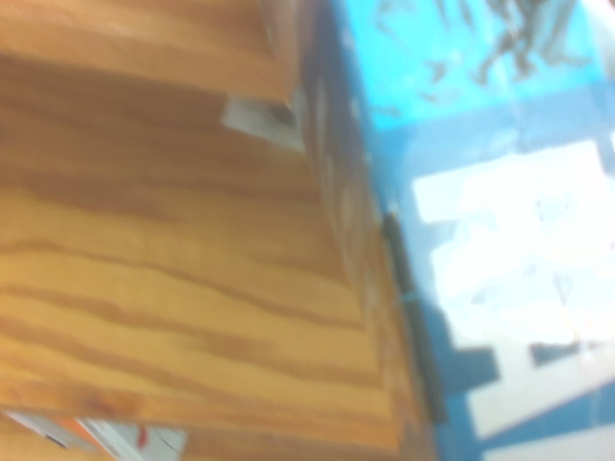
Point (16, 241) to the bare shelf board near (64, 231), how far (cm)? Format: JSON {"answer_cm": 2.6}
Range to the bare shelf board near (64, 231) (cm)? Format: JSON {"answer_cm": 48.9}
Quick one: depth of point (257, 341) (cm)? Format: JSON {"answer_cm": 48.6}
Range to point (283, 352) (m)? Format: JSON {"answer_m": 0.486}
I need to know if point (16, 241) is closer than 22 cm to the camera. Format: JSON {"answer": false}
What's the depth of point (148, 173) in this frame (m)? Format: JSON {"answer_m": 0.510}
